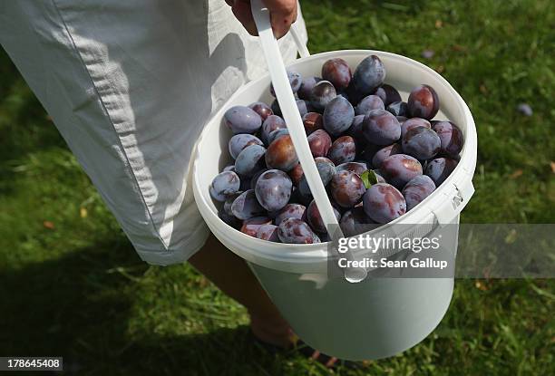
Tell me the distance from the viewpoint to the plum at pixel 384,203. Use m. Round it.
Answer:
0.83 meters
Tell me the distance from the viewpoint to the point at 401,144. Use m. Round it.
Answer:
0.92 meters
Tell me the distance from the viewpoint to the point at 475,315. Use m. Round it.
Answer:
1.18 meters
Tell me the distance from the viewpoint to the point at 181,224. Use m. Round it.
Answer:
0.98 meters
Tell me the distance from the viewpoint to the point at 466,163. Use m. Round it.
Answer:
0.86 meters
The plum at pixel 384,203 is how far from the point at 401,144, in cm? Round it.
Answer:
11 centimeters
